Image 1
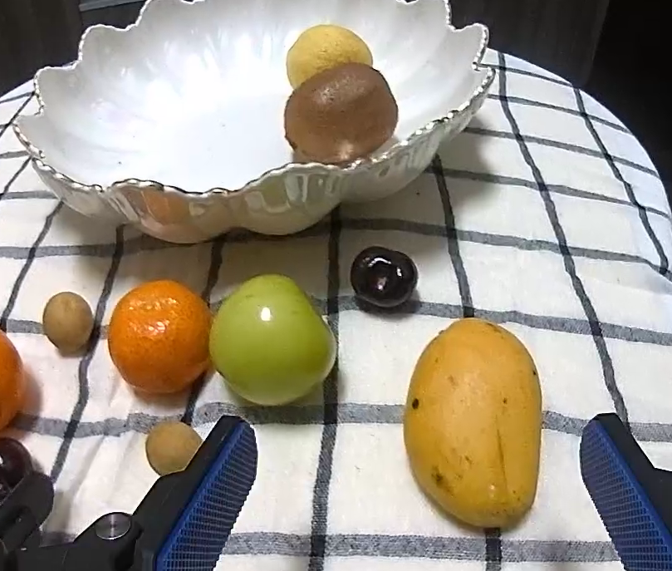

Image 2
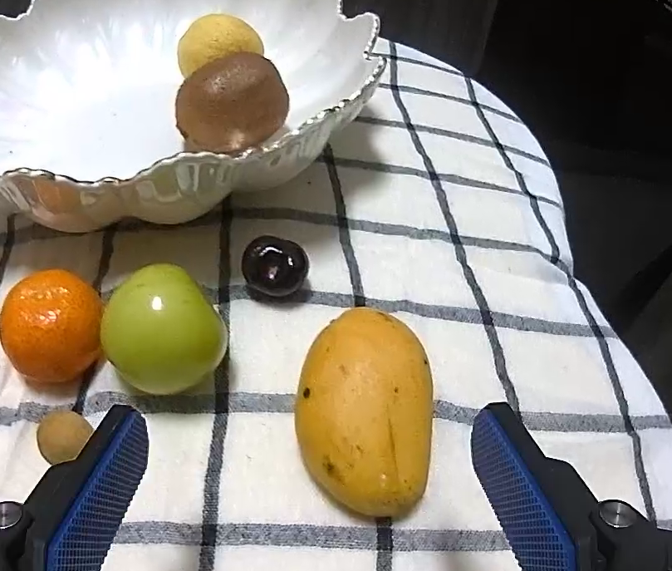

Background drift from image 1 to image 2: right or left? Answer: left
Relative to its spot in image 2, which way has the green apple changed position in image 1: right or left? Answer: right
